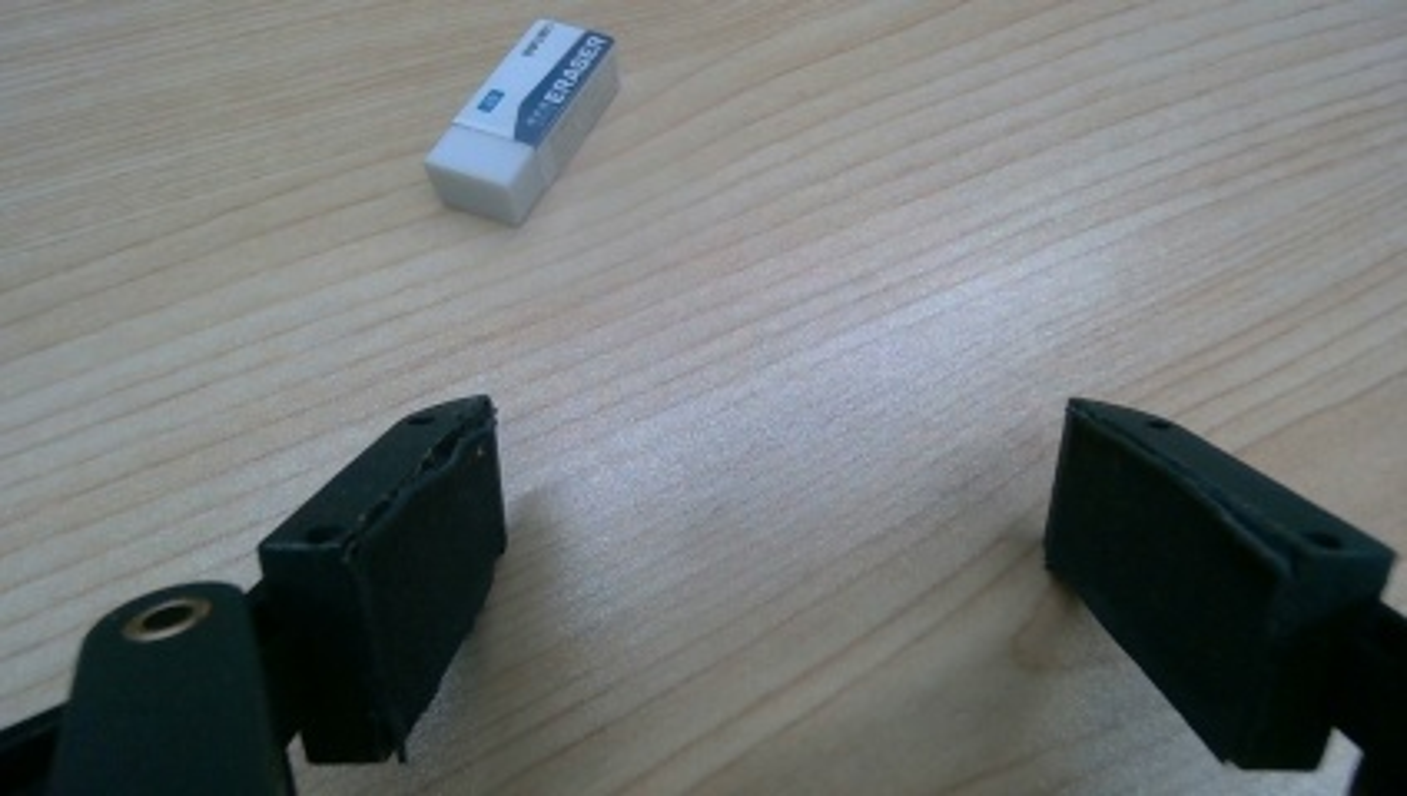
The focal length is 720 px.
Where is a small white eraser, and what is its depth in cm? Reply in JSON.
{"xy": [519, 127], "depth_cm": 12.6}
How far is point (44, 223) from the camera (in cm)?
13.0
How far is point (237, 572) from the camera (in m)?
0.100
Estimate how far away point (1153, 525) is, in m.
0.071
